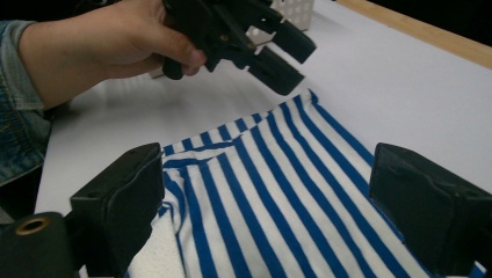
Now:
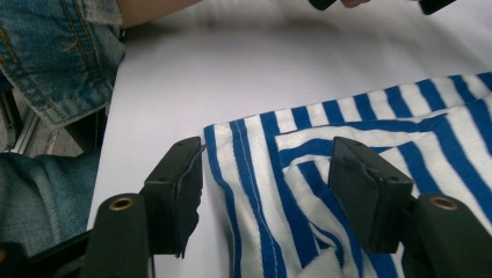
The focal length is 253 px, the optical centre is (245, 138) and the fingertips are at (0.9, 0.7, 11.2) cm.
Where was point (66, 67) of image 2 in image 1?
[1, 144]
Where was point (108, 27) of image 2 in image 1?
[33, 111]
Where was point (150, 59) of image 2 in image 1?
[72, 132]
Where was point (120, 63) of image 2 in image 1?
[48, 136]
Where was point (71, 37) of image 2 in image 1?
[5, 122]
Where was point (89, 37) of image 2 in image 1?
[19, 120]
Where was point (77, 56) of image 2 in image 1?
[10, 134]
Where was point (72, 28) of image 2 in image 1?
[6, 115]
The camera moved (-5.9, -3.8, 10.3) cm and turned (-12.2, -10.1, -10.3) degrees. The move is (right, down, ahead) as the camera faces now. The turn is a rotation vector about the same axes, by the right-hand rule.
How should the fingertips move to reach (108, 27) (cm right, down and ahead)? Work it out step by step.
In image 1: (33, 111)
Lens distortion: small
Without the rotation = (33, 111) rotated by (12.2, 10.1, 10.3) degrees = (102, 29)
Shift in x = 102 − 108 = -6 px, too small to triangulate
Depth by eye ≈ 17.8 cm
Right of the camera ≈ -9.7 cm
Down from the camera ≈ -8.0 cm
From the fingertips = (right, down, depth) − fingertips = (-9.7, -8.0, 17.8) − (0.9, 0.7, 11.2) = (-10.6, -8.7, 6.6) cm
If I closed now, would that point be between the fingertips? no
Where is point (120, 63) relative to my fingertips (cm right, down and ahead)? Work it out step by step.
In image 1: (48, 136)
Lens distortion: small
Without the rotation = (48, 136) rotated by (12.2, 10.1, 10.3) degrees = (114, 55)
Shift in y = 55 − 63 = -8 px, too small to triangulate
Depth by eye ≈ 19.3 cm
Right of the camera = (x − centre x) × depth / focal length = (120 − 245) × 19.3 / 253 = -9.5 cm
Down from the camera = (y − centre y) × depth / focal length = (63 − 138) × 19.3 / 253 = -5.7 cm
From the fingertips = (right, down, depth) − fingertips = (-9.5, -5.7, 19.3) − (0.9, 0.7, 11.2) = (-10.4, -6.4, 8.1) cm
If I closed now, would that point be between the fingertips? no
